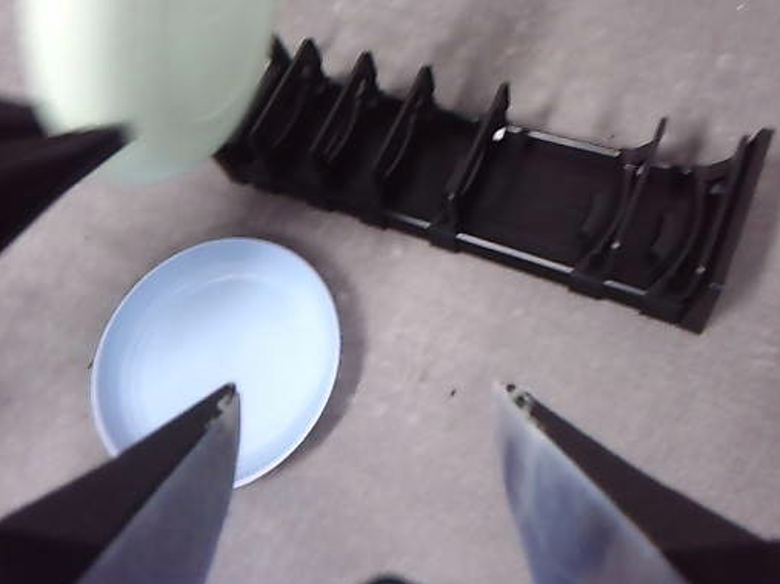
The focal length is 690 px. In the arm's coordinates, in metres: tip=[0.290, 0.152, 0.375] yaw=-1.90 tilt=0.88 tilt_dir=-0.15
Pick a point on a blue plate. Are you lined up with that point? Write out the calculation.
Blue plate: at (214, 355)
Spot straight below the gripper: (492, 568)
Error right in the image ≈ -0.207 m
Error up in the image ≈ 0.154 m
Image right, in the arm's axes = (cos(yaw), sin(yaw)) = (cos(-1.90), sin(-1.90)) = (-0.323, -0.946)
Image up, in the arm's axes = (-sin(yaw), cos(yaw)) = (0.946, -0.323)
Move = error right × image right + error up × image up = -0.207 × (-0.323, -0.946) + 0.154 × (0.946, -0.323) = (0.213, 0.146) m
New position = tip + move = (0.290, 0.152) + (0.213, 0.146) = (0.503, 0.298) m
Distance to move = √(0.213² + 0.146²) = 0.258 m
Lined up (within 0.02 m)? 0.258 ≥ 0.02, so no
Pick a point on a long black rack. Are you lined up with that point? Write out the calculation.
Long black rack: at (493, 194)
Spot straight below the gripper: (492, 568)
Error right in the image ≈ 0.019 m
Error up in the image ≈ 0.265 m
Image right, in the arm's axes = (cos(yaw), sin(yaw)) = (cos(-1.90), sin(-1.90)) = (-0.323, -0.946)
Image up, in the arm's axes = (-sin(yaw), cos(yaw)) = (0.946, -0.323)
Move = error right × image right + error up × image up = 0.019 × (-0.323, -0.946) + 0.265 × (0.946, -0.323) = (0.245, -0.104) m
New position = tip + move = (0.290, 0.152) + (0.245, -0.104) = (0.535, 0.048) m
Distance to move = √(0.245² + (-0.104)²) = 0.266 m
Lined up (within 0.02 m)? 0.266 ≥ 0.02, so no
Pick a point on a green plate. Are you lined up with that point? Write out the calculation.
Green plate: at (145, 33)
Spot straight below the gripper: (492, 568)
Error right in the image ≈ -0.149 m
Error up in the image ≈ 0.238 m
Image right, in the arm's axes = (cos(yaw), sin(yaw)) = (cos(-1.90), sin(-1.90)) = (-0.323, -0.946)
Image up, in the arm's axes = (-sin(yaw), cos(yaw)) = (0.946, -0.323)
Move = error right × image right + error up × image up = -0.149 × (-0.323, -0.946) + 0.238 × (0.946, -0.323) = (0.273, 0.064) m
New position = tip + move = (0.290, 0.152) + (0.273, 0.064) = (0.563, 0.216) m
Distance to move = √(0.273² + 0.064²) = 0.280 m
Lined up (within 0.02 m)? 0.280 ≥ 0.02, so no
